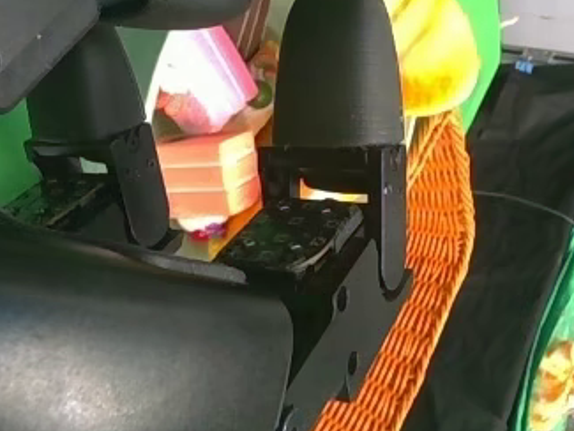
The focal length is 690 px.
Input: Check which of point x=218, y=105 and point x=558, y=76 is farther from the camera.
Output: Point x=558, y=76
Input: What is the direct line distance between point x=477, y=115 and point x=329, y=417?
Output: Approximately 34.1 in
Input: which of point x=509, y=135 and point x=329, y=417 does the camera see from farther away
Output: Point x=509, y=135
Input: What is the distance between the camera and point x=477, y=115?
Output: Approximately 49.3 in
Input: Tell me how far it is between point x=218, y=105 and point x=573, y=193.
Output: Approximately 37.5 in
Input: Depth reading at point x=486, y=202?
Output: Approximately 45.2 in
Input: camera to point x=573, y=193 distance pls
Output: Approximately 43.9 in
